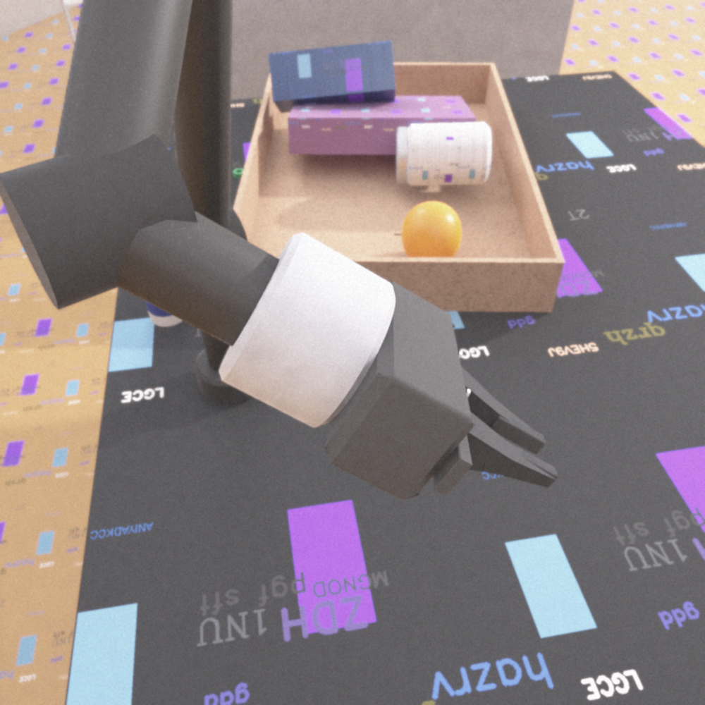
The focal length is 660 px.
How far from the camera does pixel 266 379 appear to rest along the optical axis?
0.851ft

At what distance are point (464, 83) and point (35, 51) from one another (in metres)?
3.42

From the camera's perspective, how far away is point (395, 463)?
0.845 feet

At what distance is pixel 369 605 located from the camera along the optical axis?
552 mm

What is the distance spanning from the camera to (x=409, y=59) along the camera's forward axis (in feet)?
5.03

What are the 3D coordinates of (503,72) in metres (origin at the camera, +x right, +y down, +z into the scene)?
(0.363, -0.672, 1.594)

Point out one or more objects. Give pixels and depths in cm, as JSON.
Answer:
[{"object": "box", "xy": [333, 75], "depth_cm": 102.5}]

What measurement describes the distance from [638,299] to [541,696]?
0.52 meters

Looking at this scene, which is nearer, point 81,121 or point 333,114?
point 81,121

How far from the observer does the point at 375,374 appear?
0.25 metres

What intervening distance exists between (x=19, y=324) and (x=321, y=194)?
4.787ft

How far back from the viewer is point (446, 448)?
0.25 metres

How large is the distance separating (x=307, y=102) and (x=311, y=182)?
0.13 metres

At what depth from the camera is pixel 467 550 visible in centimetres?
58.7

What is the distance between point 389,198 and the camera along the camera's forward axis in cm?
100.3

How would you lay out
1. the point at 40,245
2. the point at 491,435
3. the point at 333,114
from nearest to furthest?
the point at 40,245 < the point at 491,435 < the point at 333,114

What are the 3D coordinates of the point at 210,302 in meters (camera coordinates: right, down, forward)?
(-0.056, -0.020, 0.259)

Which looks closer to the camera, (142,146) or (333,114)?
(142,146)
